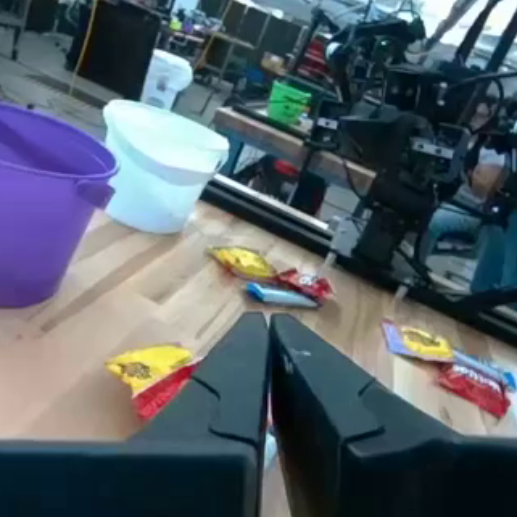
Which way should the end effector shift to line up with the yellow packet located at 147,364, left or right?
left
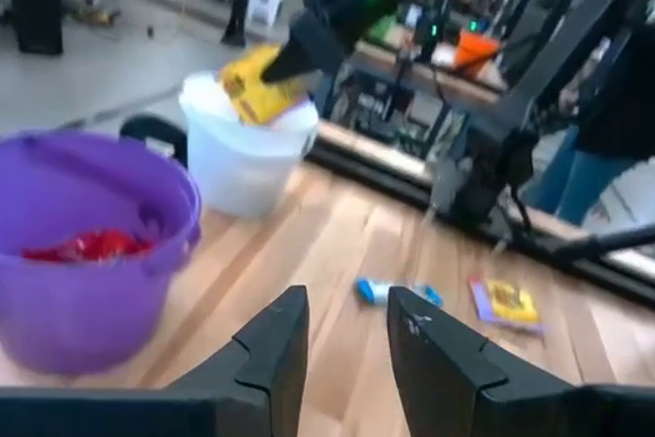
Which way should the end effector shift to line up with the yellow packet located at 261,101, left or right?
left
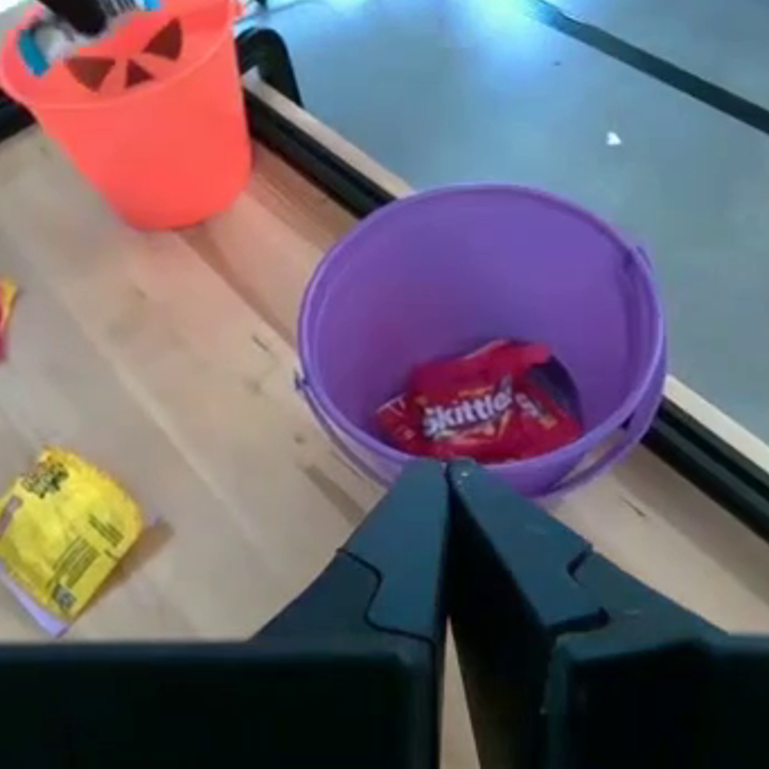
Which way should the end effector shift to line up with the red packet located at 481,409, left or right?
right
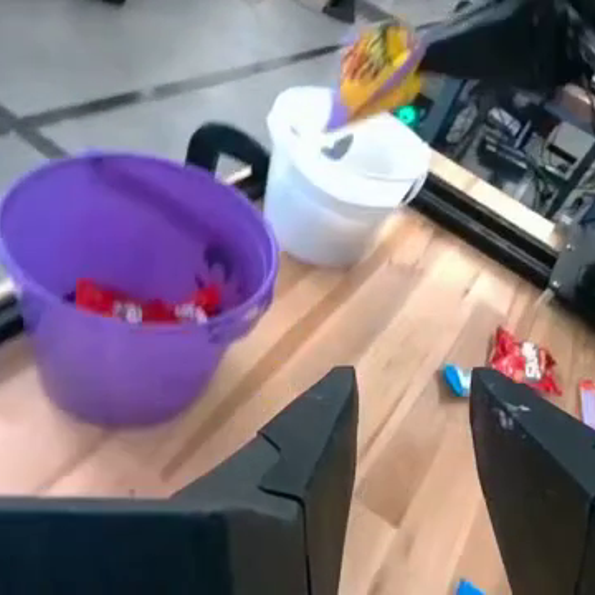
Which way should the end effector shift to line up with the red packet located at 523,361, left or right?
right
